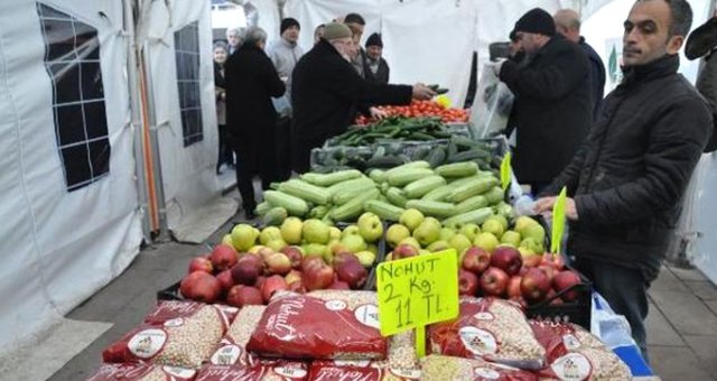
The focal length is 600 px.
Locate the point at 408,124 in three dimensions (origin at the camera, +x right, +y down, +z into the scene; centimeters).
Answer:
(39, -52, 477)

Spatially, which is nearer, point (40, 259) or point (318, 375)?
point (318, 375)

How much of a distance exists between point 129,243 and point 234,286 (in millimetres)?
3725

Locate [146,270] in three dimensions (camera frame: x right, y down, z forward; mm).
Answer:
(-1817, 686, 5176)

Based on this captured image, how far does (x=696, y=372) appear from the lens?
11.4 feet

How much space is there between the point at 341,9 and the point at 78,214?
712cm

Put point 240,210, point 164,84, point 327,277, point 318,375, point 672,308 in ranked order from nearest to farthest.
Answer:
point 318,375 → point 327,277 → point 672,308 → point 164,84 → point 240,210

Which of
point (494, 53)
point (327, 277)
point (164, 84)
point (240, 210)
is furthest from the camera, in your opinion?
point (494, 53)

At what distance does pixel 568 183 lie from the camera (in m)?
2.81

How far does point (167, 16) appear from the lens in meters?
5.68

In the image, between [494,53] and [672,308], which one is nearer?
[672,308]

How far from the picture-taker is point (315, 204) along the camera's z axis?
2.84 metres

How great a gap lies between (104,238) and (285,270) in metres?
3.36

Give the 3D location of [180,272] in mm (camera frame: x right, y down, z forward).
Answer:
(-1510, 700, 5141)

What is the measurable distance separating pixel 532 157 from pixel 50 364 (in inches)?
133

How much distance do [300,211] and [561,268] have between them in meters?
1.17

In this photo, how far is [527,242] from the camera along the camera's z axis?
234 cm

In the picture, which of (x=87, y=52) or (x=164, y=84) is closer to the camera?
(x=87, y=52)

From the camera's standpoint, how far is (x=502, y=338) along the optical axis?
1504 mm

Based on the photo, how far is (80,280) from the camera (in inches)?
178

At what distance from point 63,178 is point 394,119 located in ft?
8.69

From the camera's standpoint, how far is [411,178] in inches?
119

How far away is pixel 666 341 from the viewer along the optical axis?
3.86 meters
